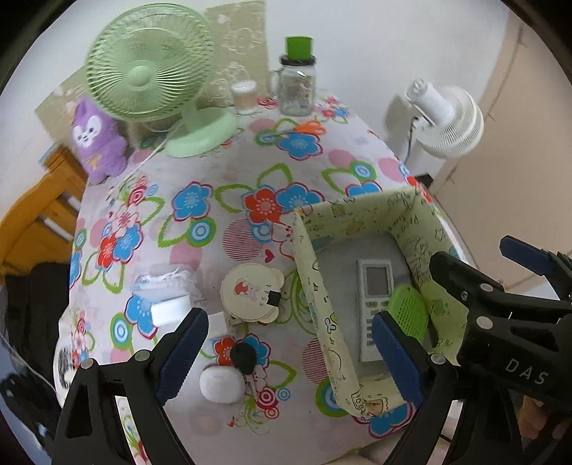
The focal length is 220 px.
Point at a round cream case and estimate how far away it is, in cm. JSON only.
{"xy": [250, 292], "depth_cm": 26.4}
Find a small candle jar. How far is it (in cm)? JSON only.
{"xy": [245, 97], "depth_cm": 39.9}
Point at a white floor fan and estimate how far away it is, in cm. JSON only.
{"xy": [447, 118], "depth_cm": 46.1}
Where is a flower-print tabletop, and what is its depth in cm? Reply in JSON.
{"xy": [222, 179], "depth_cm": 35.2}
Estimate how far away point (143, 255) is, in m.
0.30
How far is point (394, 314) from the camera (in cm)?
21.4
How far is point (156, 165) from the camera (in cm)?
38.2
